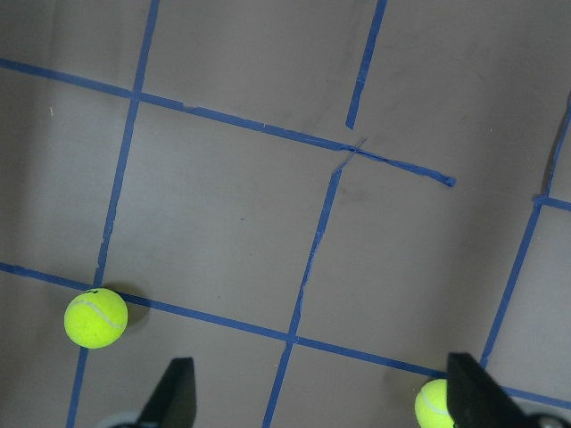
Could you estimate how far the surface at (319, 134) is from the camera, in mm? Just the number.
476

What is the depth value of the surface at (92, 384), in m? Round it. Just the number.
0.52

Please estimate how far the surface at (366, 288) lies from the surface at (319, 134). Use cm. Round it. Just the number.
19

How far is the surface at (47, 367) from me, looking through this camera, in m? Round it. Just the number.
0.52

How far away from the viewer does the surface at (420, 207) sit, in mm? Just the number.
486

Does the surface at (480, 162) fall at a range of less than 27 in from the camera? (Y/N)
Y

